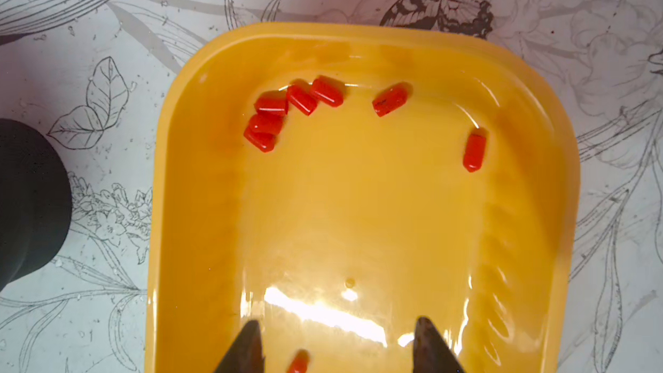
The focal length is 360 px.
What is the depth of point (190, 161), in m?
0.167
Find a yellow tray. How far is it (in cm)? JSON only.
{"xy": [165, 212], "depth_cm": 15.6}
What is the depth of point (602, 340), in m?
0.195
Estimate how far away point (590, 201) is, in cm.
19.1
